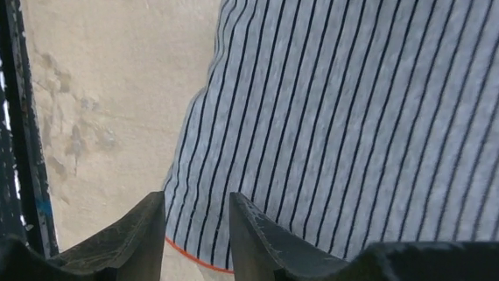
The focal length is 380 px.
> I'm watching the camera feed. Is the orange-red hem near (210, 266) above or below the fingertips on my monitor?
below
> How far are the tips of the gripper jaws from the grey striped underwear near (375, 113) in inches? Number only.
3.1
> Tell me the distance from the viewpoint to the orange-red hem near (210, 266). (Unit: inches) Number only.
7.7
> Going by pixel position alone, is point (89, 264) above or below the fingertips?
below
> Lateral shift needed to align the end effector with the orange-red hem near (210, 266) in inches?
right: 0.3
